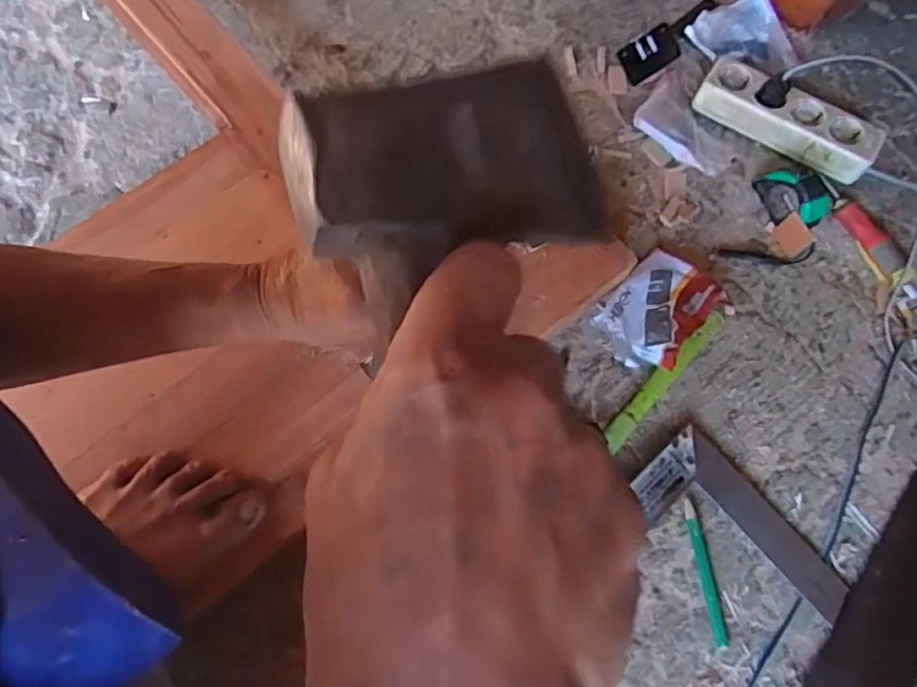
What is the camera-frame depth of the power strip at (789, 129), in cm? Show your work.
Opposite edges: (703, 79), (874, 162)
Actual span across the view ≈ 21.7 cm
Apparent span = √((874 - 703)² + (162 - 79)²) = 190 px
Focal length ≈ 590 px
Depth = focal length × actual span / apparent span = 590 × 21.7 / 190 = 67.4 cm
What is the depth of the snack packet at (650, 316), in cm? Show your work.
Opposite edges: (693, 265), (615, 359)
Actual span across the view ≈ 12.5 cm
Apparent span = √((693 - 615)² + (359 - 265)²) = 122 px
Depth = focal length × actual span / apparent span = 590 × 12.5 / 122 = 60.5 cm
